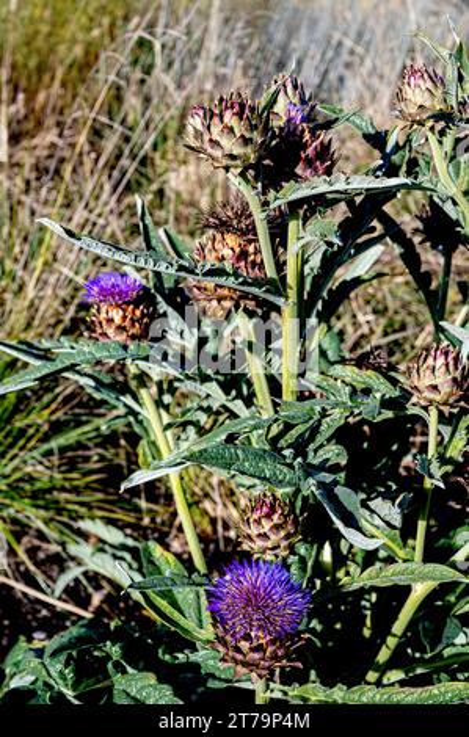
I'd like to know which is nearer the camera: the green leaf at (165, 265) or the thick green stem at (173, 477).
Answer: green leaf
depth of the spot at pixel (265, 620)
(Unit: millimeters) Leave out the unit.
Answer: 1238
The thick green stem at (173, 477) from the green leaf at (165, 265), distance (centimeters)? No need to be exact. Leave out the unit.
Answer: 28
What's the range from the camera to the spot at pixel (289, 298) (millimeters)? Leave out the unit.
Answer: 1289
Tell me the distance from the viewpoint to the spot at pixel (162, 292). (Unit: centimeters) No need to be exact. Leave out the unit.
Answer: 140
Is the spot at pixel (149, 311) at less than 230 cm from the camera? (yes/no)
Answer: Yes.
